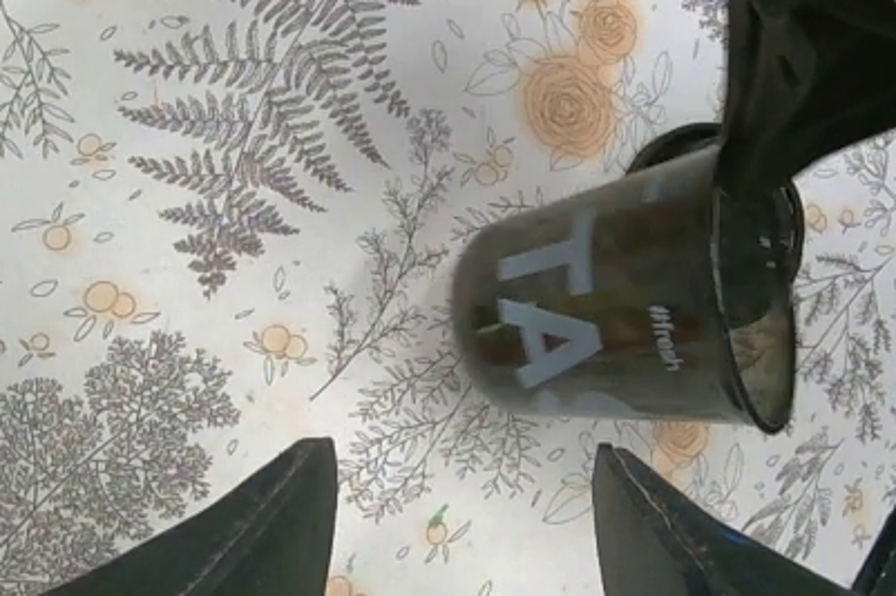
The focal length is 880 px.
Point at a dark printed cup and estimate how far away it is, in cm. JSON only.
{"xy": [635, 295], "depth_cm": 23.4}
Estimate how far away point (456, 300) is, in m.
0.281
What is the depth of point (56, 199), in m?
0.294
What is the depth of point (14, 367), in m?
0.287
